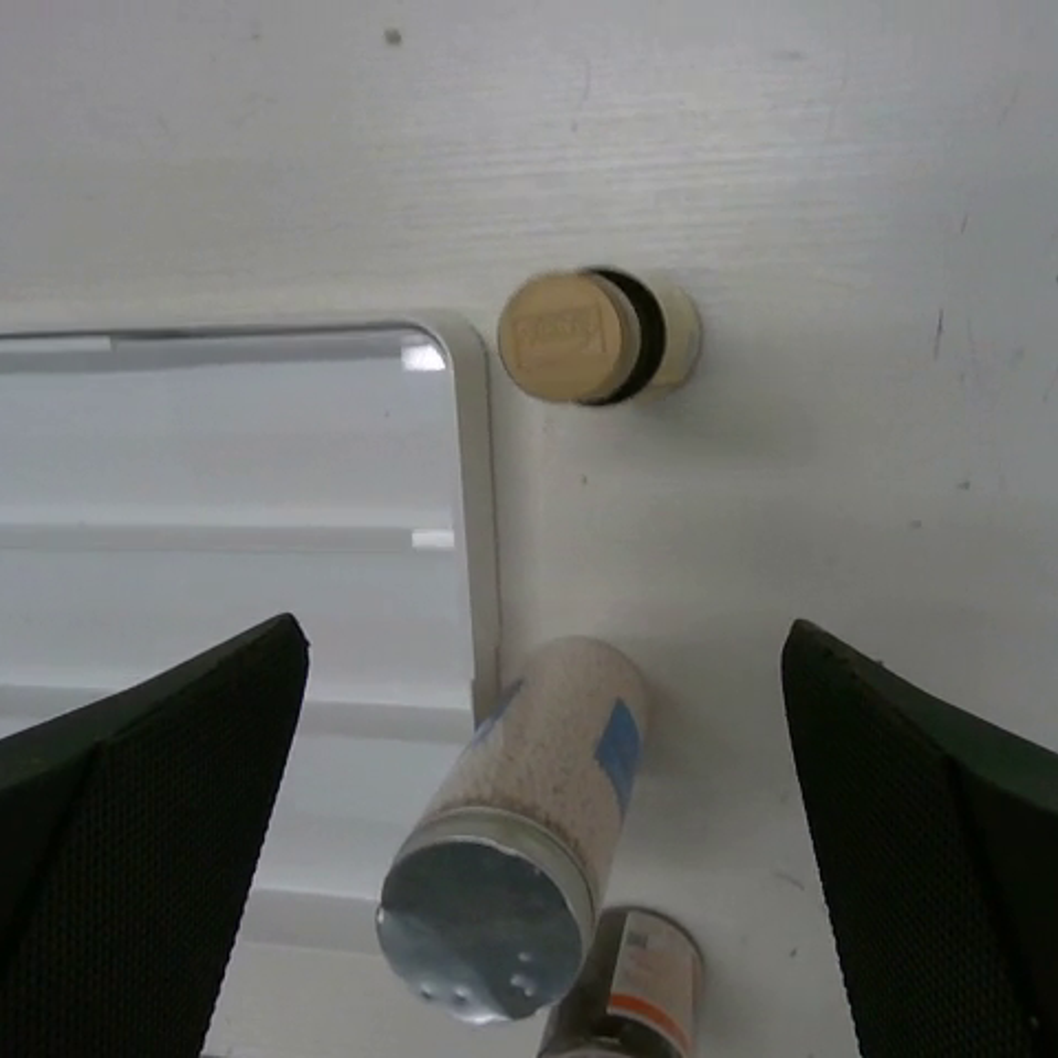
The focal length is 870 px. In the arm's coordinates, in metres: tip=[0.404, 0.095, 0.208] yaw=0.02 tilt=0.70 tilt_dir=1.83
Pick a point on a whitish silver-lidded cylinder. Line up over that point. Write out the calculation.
Whitish silver-lidded cylinder: at (492, 893)
Spot straight below the gripper: (662, 482)
Gap right in the picture ≈ -0.025 m
Gap up in the picture ≈ -0.087 m
Picture right, in the arm's axes = (cos(yaw), sin(yaw)) = (cos(0.02), sin(0.02)) = (1.000, 0.020)
Picture up, in the arm's axes = (-sin(yaw), cos(yaw)) = (-0.020, 1.000)
Move = gap right × picture right + gap up × picture up = -0.025 × (1.000, 0.020) + (-0.087) × (-0.020, 1.000) = (-0.023, -0.087) m
New position = tip + move = (0.404, 0.095) + (-0.023, -0.087) = (0.381, 0.008) m
Distance to move = √((-0.023)² + (-0.087)²) = 0.090 m
Lined up to begin with (within 0.02 m)? 0.090 ≥ 0.02, so no
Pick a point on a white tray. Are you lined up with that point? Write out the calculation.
White tray: at (100, 501)
Spot straight below the gripper: (662, 482)
Gap right in the picture ≈ -0.246 m
Gap up in the picture ≈ -0.015 m
Picture right, in the arm's axes = (cos(yaw), sin(yaw)) = (cos(0.02), sin(0.02)) = (1.000, 0.020)
Picture up, in the arm's axes = (-sin(yaw), cos(yaw)) = (-0.020, 1.000)
Move = gap right × picture right + gap up × picture up = -0.246 × (1.000, 0.020) + (-0.015) × (-0.020, 1.000) = (-0.246, -0.020) m
New position = tip + move = (0.404, 0.095) + (-0.246, -0.020) = (0.158, 0.075) m
Distance to move = √((-0.246)² + (-0.020)²) = 0.247 m
Lined up (within 0.02 m)? 0.247 ≥ 0.02, so no
